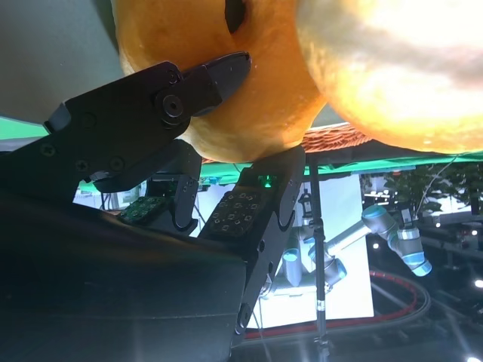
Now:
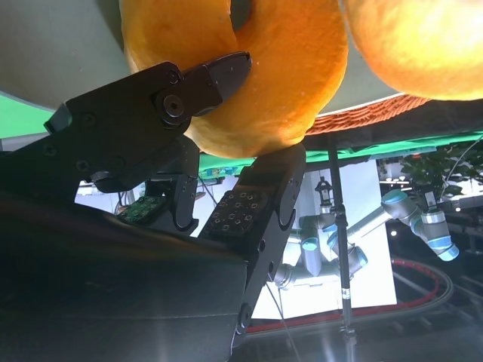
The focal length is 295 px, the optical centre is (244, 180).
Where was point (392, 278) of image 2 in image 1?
[370, 291]
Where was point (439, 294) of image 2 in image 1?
[417, 307]
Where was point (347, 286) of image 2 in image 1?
[322, 299]
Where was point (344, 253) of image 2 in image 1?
[321, 266]
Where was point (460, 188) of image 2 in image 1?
[440, 205]
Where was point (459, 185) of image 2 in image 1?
[439, 202]
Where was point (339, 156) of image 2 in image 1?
[319, 171]
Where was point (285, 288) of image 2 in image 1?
[265, 297]
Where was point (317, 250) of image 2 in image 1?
[298, 260]
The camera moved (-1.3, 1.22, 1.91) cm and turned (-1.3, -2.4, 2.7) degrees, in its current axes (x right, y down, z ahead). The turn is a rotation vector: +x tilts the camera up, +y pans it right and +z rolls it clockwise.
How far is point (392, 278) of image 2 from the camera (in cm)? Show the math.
Same point in image 1: (370, 291)
Lens distortion: small
Without the rotation = (370, 291) rotated by (1.3, 2.4, -2.7) degrees = (389, 279)
Disparity in x = 389 − 392 = -3 px, too small to triangulate
Depth ≈ 172.2 cm
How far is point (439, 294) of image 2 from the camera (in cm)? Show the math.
Same point in image 1: (417, 307)
Lens distortion: small
Without the rotation = (417, 307) rotated by (1.3, 2.4, -2.7) degrees = (438, 294)
Disparity in x = 438 − 439 = -1 px, too small to triangulate
Depth ≈ 359.9 cm
